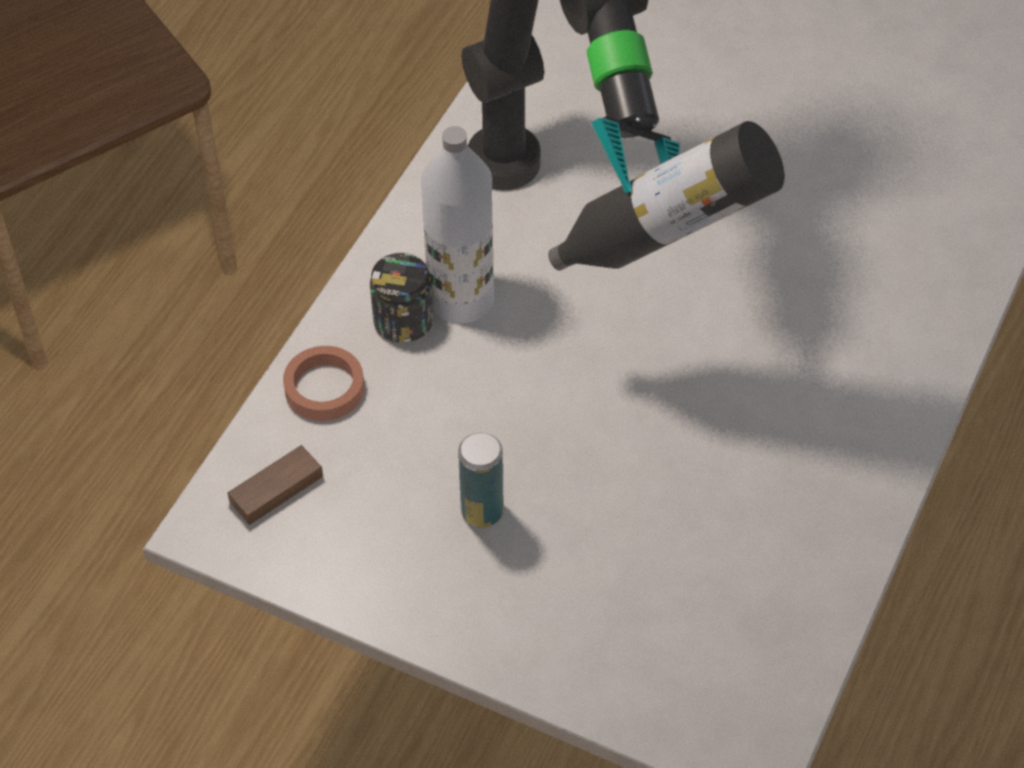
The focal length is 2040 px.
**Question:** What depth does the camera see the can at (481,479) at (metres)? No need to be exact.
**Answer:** 2.4

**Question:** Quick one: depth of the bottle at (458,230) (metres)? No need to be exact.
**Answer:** 2.5

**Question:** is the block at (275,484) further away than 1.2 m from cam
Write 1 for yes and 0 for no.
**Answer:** 1

